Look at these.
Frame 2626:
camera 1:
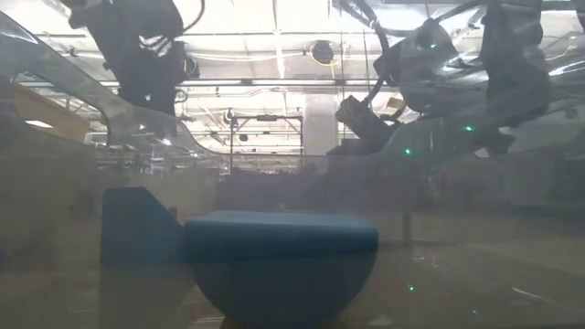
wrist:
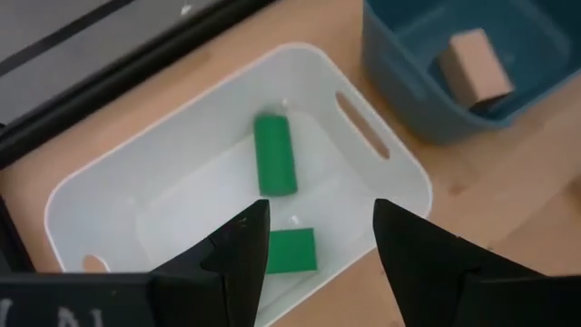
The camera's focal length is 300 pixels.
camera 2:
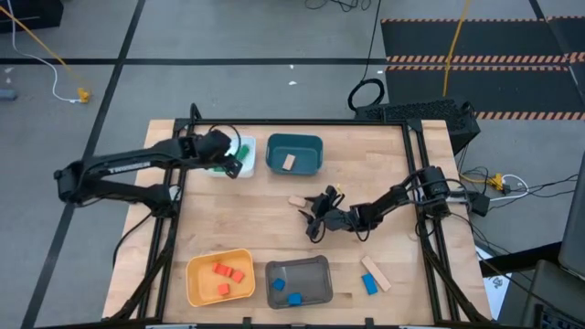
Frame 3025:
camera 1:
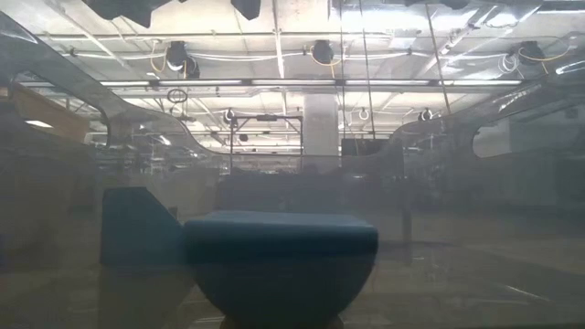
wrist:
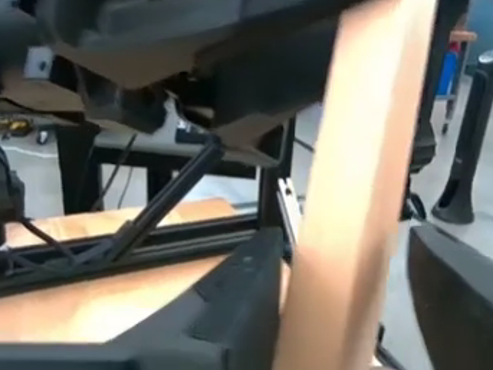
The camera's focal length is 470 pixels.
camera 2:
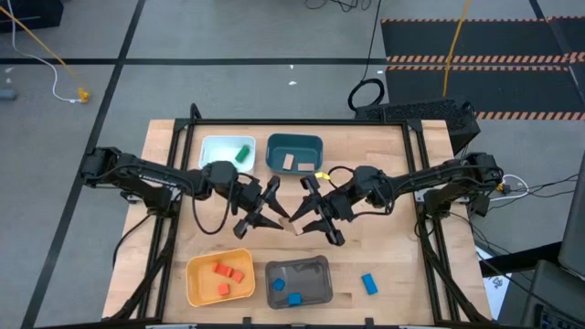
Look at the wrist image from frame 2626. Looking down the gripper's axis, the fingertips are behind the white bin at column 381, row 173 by 99 millimeters.
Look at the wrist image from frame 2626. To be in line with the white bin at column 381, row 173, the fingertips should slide 53 millimeters right.
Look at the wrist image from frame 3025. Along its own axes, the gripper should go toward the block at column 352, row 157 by 1 millimeter right and 27 millimeters up.
